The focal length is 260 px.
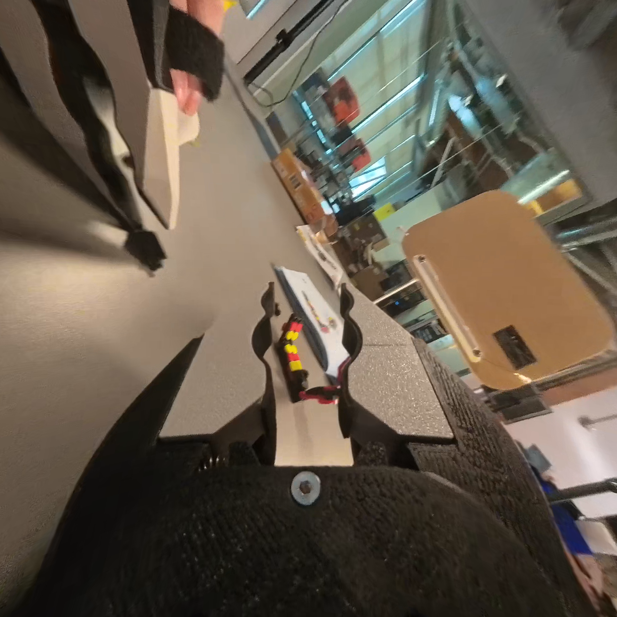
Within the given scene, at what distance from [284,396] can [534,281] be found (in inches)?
20.10

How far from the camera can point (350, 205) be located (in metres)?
4.024

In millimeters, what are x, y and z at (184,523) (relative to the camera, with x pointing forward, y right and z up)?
(45, -22, -38)

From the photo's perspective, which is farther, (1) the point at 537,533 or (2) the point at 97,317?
(2) the point at 97,317

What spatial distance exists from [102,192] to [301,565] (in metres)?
0.175

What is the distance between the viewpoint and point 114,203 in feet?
0.458

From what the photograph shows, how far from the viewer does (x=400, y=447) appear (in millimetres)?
63

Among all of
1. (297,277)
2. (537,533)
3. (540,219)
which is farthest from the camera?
(540,219)

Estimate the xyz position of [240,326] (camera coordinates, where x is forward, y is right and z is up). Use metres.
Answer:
(0.101, -0.026, -0.007)

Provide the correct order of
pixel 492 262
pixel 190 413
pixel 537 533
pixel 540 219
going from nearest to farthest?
pixel 537 533 → pixel 190 413 → pixel 492 262 → pixel 540 219

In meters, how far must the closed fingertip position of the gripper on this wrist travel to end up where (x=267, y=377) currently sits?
0.083

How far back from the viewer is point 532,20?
84.84 inches

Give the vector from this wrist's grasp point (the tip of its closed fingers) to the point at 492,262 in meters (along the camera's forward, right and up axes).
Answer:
(0.329, 0.343, 0.073)

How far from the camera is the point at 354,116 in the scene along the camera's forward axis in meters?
3.816

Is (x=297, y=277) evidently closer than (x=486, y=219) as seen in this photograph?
Yes

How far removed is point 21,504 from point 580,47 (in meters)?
3.628

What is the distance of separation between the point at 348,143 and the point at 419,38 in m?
1.651

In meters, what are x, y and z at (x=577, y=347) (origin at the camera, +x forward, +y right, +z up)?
(0.432, 0.449, -0.065)

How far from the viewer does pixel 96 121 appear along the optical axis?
132 millimetres

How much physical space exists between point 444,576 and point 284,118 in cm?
466.2

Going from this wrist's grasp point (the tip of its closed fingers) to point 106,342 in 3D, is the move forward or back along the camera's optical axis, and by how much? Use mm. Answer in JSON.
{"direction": "back", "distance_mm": 41}

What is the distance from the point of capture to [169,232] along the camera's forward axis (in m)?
0.179

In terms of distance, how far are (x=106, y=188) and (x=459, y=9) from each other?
14.830 ft

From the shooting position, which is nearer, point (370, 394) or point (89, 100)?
point (370, 394)

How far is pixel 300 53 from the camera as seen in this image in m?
2.773

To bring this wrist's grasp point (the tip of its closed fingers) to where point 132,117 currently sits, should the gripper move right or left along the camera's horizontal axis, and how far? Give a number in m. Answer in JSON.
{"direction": "left", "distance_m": 0.078}

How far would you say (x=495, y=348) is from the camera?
0.452 meters
